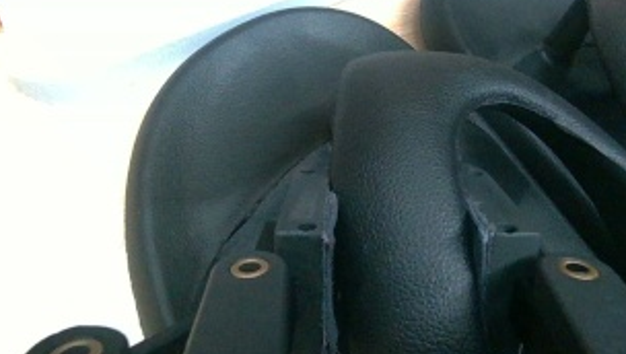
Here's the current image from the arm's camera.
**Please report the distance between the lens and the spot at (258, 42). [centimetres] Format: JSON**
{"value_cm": 15.6}

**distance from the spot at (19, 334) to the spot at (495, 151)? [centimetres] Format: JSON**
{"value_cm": 13.1}

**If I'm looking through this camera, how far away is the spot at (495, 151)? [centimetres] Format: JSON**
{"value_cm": 9.8}

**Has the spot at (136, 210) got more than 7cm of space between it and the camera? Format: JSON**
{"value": true}

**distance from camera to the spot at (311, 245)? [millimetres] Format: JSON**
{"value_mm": 72}

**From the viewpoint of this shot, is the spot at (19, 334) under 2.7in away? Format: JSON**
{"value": false}

